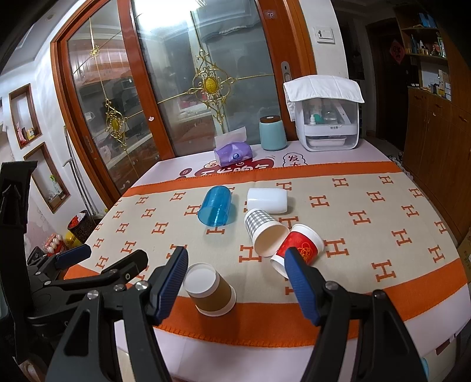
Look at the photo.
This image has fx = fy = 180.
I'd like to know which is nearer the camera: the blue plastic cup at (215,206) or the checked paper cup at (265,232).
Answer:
The checked paper cup
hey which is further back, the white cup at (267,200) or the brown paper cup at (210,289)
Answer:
The white cup
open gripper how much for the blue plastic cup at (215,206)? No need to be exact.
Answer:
Approximately 3 in
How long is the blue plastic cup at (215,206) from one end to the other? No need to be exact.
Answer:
Approximately 4 in
